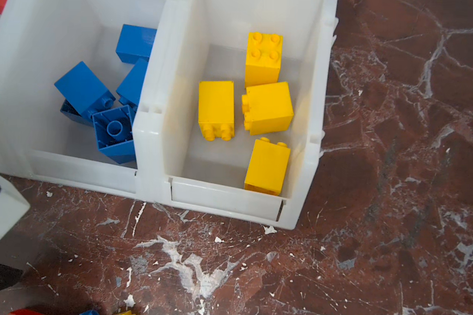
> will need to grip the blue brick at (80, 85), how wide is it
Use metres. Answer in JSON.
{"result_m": 0.044}
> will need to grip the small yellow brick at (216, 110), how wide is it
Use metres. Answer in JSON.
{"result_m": 0.032}
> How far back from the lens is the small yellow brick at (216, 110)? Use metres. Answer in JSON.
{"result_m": 0.229}
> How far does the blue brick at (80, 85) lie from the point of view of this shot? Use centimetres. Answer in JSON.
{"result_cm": 22.6}
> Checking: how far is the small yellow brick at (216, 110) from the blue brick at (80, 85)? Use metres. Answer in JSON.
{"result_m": 0.121}
